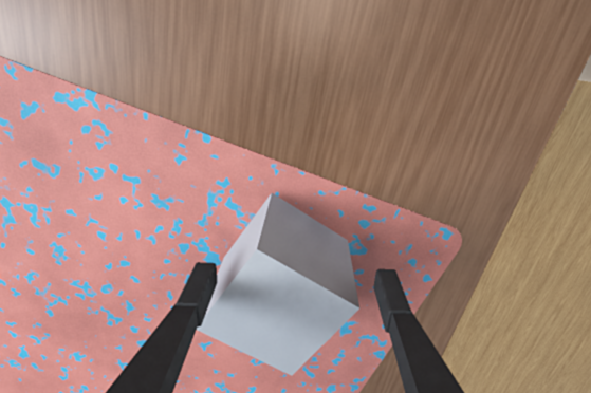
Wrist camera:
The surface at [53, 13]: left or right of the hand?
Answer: left
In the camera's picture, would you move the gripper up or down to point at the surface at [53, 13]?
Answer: up
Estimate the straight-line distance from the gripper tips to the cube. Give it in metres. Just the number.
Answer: 0.011
